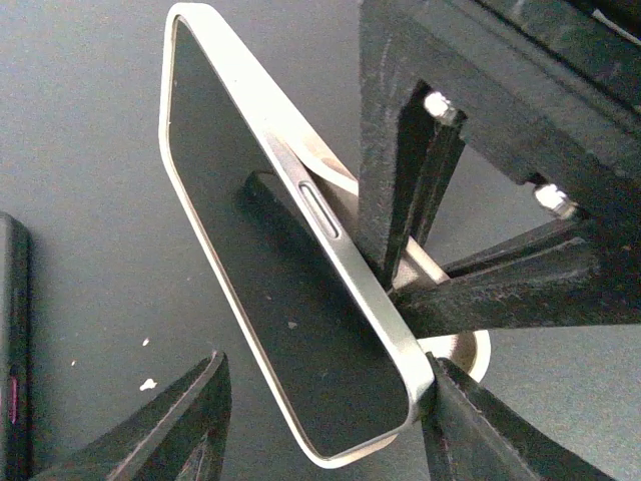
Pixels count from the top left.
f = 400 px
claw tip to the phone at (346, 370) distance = 6 mm
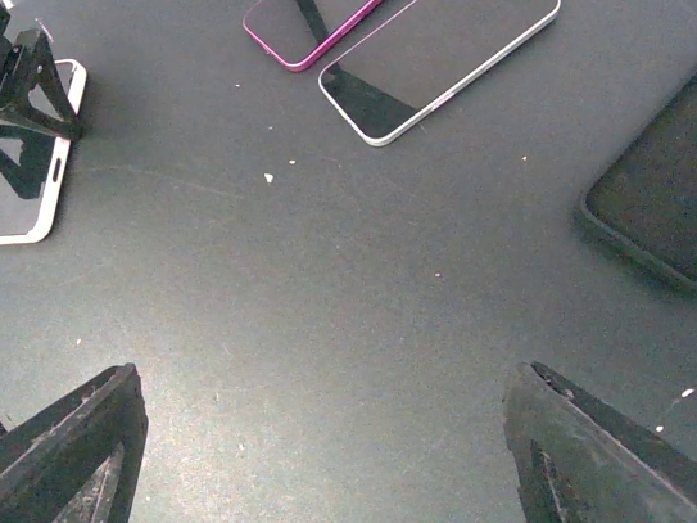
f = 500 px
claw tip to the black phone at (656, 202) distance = 236 mm
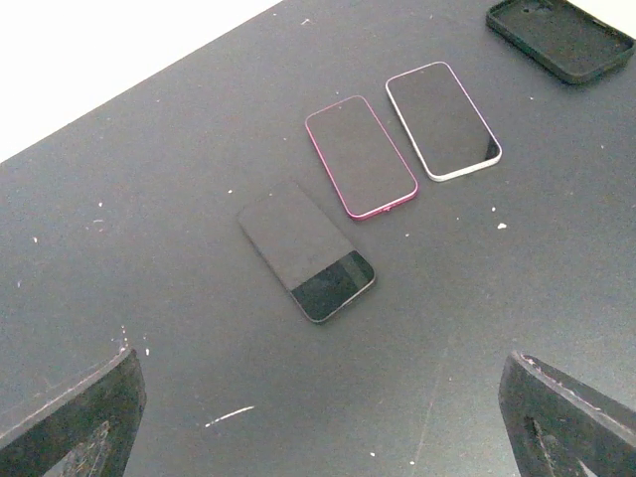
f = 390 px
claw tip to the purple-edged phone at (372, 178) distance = 302 mm
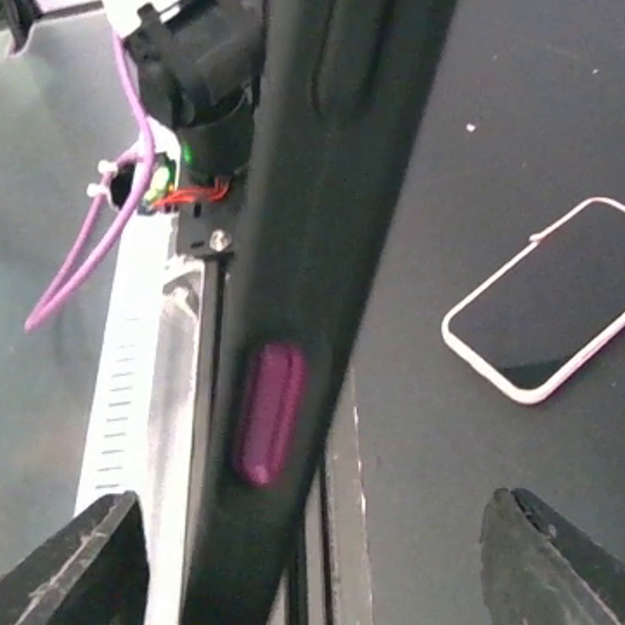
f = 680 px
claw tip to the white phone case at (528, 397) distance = 315 mm
